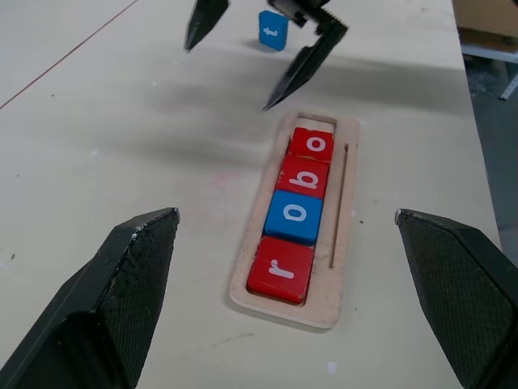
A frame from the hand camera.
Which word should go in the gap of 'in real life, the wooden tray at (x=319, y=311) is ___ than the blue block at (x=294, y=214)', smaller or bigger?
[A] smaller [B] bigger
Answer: [B] bigger
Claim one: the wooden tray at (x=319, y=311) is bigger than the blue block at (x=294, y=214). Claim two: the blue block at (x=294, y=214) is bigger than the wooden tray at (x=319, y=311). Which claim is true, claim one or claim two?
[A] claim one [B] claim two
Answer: [A] claim one
